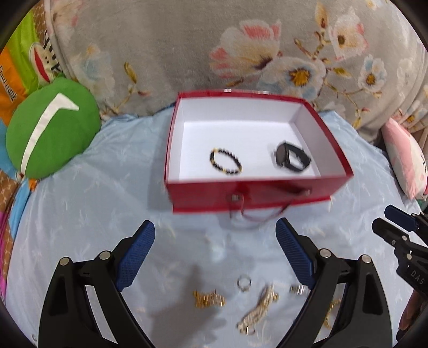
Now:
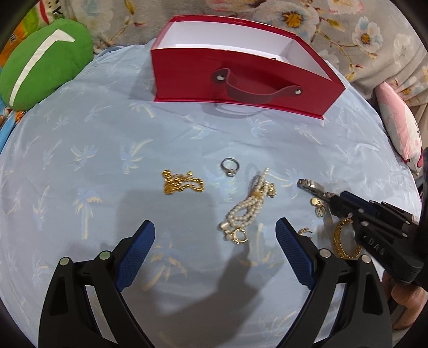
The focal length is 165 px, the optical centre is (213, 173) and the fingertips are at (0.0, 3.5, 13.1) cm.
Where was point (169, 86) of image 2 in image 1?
[186, 201]
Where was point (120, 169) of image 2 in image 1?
[157, 288]
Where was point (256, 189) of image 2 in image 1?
[263, 300]
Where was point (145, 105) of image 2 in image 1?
[166, 221]
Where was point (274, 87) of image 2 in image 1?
[285, 190]
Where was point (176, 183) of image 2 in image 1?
[204, 299]
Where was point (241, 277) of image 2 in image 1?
out of view
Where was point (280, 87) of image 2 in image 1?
[291, 191]
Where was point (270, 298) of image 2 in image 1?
out of view
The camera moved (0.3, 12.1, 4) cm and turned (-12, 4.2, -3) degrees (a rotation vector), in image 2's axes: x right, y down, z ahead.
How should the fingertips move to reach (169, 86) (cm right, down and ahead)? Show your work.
Match in image 1: (186, 201)
Lens distortion: too large to triangulate
Estimated depth: about 21.4 cm
Right of the camera: about -6.6 cm
Down from the camera: about -12.9 cm
Offset = (right, down, depth) - fingertips = (-6.6, -12.9, 21.4) - (0.0, 3.5, 13.1) = (-6.6, -16.4, 8.3) cm
If I closed now, would that point be between the fingertips? no
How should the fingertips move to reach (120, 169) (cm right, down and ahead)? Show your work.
Match in image 1: (157, 288)
Lens distortion: too large to triangulate
Estimated depth: about 16.3 cm
Right of the camera: about -10.4 cm
Down from the camera: about -0.5 cm
Offset = (right, down, depth) - fingertips = (-10.4, -0.5, 16.3) - (0.0, 3.5, 13.1) = (-10.4, -4.0, 3.2) cm
If I closed now, would that point be between the fingertips? no
